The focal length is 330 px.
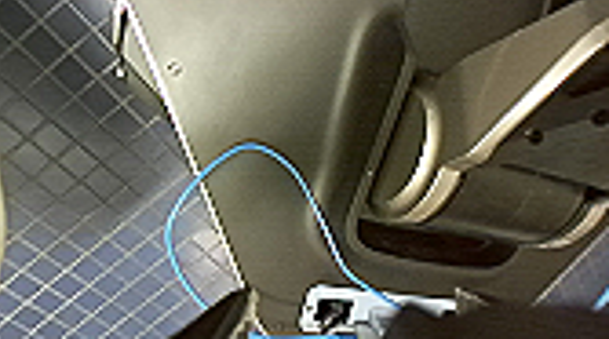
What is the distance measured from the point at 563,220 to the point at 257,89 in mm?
280

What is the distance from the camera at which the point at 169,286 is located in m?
0.657

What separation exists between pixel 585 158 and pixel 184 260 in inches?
25.19

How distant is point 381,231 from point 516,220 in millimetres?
123

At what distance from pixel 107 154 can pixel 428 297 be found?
21.39 inches

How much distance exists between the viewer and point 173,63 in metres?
0.259

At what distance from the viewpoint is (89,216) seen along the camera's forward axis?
582 millimetres

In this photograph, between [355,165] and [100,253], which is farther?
[100,253]

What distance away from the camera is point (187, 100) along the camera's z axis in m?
0.266

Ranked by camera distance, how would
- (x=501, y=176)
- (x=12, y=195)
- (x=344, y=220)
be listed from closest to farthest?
(x=501, y=176), (x=344, y=220), (x=12, y=195)

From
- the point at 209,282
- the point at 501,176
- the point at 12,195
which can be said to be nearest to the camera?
the point at 501,176

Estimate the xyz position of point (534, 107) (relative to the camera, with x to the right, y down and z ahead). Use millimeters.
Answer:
(131, -35, 188)

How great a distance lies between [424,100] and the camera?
0.253 meters

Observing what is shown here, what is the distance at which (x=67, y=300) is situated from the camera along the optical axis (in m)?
0.620

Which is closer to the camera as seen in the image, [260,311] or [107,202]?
[260,311]

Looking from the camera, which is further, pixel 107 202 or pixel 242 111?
pixel 107 202

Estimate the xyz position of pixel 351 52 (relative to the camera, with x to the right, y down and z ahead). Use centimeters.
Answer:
(4.1, -10.2, 28.8)

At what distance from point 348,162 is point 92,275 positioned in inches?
23.23

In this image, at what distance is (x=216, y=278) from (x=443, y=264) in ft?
1.612

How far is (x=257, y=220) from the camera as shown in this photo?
0.988ft

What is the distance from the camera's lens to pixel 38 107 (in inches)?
20.28

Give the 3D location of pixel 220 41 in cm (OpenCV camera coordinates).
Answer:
(-6.8, -10.3, 26.5)

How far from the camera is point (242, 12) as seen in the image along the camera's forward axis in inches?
10.47
